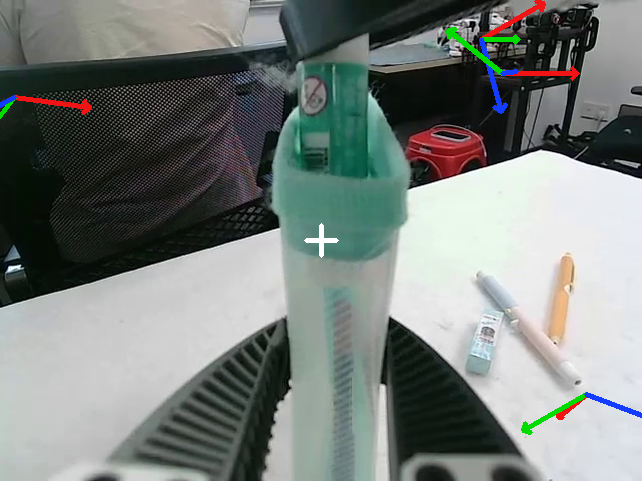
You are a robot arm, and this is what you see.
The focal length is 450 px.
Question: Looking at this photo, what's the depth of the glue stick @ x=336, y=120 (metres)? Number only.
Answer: 0.100

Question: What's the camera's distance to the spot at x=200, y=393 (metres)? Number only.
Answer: 0.106

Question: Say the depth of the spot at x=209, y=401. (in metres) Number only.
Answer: 0.103

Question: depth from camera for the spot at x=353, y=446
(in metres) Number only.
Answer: 0.127

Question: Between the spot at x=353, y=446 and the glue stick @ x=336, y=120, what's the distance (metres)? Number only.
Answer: 0.088

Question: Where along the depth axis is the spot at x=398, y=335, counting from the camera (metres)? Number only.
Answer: 0.130

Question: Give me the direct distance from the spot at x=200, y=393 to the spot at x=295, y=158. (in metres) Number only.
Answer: 0.059

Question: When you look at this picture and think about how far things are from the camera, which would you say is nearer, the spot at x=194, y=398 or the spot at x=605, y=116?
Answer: spot at x=194, y=398

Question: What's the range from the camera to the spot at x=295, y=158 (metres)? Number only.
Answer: 0.104

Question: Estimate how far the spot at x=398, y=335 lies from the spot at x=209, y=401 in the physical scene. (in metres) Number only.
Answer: 0.056

